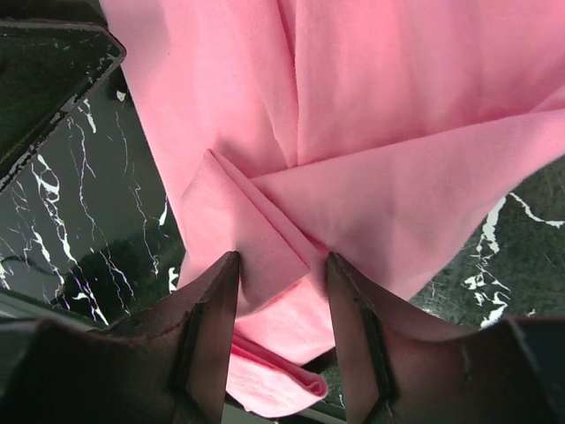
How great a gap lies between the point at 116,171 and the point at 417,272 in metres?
0.184

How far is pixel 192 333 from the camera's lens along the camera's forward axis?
77mm

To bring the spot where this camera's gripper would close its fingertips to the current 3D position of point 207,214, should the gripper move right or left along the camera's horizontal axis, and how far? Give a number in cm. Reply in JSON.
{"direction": "left", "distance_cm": 3.5}

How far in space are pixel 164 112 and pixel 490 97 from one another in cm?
14.3

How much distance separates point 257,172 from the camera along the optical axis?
167 mm

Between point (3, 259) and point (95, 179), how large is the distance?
192 mm

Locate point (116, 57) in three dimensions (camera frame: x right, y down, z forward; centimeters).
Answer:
(-6.3, -5.8, 12.7)

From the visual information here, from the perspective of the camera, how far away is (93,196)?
0.773 feet

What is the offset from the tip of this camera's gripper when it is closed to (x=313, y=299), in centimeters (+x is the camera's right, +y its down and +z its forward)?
(1.5, 2.0, 1.3)

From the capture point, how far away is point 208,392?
9.2 cm

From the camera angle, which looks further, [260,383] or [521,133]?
[260,383]

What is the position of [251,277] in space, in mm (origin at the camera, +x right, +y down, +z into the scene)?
(-15, 27, 152)

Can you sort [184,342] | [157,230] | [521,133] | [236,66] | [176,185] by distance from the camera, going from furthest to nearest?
1. [157,230]
2. [176,185]
3. [236,66]
4. [521,133]
5. [184,342]

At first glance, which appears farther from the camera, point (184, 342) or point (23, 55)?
point (23, 55)

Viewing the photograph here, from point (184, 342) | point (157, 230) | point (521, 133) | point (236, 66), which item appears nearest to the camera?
point (184, 342)

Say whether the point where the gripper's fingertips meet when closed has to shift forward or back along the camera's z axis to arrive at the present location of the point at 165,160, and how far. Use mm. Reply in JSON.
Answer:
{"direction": "forward", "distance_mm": 37}

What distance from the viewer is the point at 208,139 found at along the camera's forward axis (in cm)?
17.1

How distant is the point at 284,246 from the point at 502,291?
0.099m

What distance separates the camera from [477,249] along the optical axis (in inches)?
5.83

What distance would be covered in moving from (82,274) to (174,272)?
0.348 feet

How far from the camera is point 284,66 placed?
133mm

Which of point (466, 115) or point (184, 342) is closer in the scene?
point (184, 342)

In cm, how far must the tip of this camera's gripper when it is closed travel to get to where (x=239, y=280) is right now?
2.2

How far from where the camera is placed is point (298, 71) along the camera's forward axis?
130 millimetres

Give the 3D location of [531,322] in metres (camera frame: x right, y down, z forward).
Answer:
(0.025, 0.011, 0.034)

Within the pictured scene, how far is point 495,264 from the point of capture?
14.8 cm
